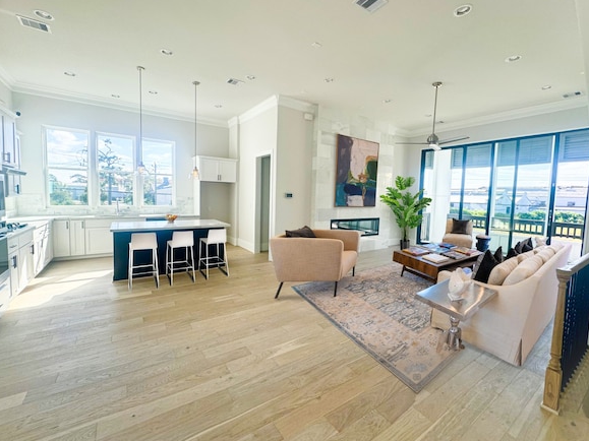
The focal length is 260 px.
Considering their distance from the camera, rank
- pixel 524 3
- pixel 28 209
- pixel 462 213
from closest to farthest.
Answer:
pixel 524 3 → pixel 28 209 → pixel 462 213

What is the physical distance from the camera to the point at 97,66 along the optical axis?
13.0 ft

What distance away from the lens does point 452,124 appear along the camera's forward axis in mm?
6463

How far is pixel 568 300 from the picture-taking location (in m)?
1.95

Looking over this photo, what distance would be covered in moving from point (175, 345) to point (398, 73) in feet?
15.3

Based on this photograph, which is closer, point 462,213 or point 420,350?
point 420,350

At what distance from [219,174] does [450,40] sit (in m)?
5.05

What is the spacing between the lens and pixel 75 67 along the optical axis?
4020 millimetres

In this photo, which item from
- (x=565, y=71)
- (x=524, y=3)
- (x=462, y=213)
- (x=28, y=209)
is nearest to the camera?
(x=524, y=3)

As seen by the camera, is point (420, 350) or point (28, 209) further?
point (28, 209)

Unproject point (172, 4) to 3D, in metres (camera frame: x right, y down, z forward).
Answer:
(-1.24, -2.20, 2.57)

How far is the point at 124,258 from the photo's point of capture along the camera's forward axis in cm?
411

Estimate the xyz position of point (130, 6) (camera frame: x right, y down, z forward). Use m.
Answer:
(-1.68, -2.21, 2.61)

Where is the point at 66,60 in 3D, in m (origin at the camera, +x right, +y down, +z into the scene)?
(-3.37, -2.38, 3.80)

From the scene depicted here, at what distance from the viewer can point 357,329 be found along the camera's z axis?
9.00 ft

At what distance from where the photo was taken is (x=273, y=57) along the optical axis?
11.7 feet

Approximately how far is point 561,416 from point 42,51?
6.68m

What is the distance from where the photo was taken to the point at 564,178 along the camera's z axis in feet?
16.4

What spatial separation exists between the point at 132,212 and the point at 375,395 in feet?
19.8

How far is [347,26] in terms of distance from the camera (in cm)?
282

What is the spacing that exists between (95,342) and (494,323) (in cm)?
365

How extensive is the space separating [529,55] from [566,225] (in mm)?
3702

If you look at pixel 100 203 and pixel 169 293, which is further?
pixel 100 203
